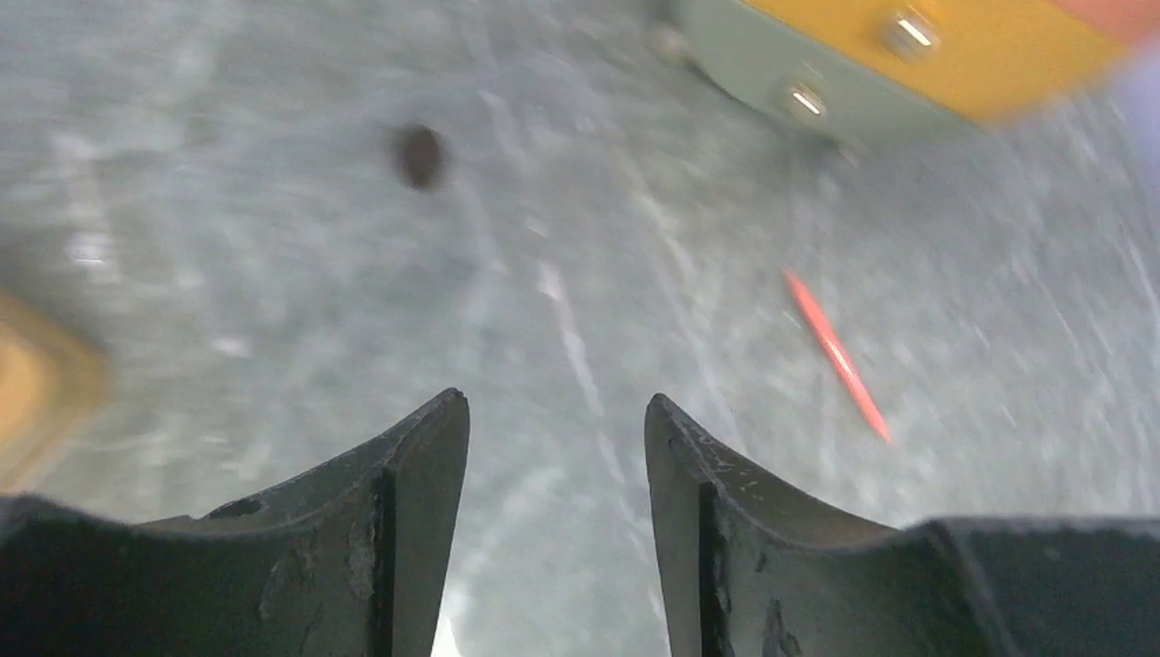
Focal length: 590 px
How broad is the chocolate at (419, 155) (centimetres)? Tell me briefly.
The width of the chocolate at (419, 155) is 3.0 centimetres.

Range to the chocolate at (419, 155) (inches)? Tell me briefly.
Relative to the camera, the chocolate at (419, 155) sits at a depth of 13.7 inches.

